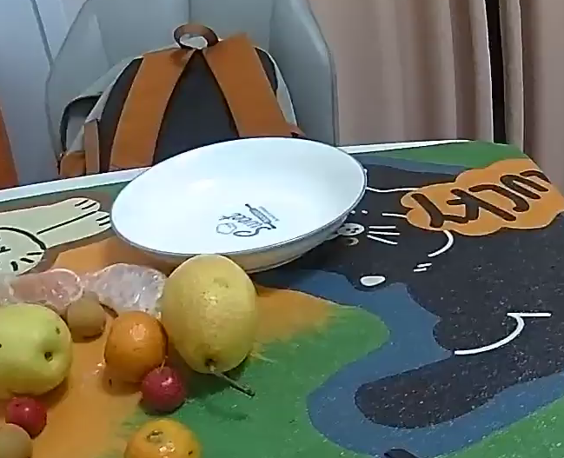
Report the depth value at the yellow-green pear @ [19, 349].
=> about 34.9 centimetres
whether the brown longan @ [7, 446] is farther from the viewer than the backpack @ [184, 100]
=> no
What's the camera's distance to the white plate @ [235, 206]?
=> about 56.1 centimetres
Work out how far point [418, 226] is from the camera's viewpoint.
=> about 51.1 centimetres
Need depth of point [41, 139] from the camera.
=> about 126.1 centimetres
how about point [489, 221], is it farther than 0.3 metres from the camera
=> yes
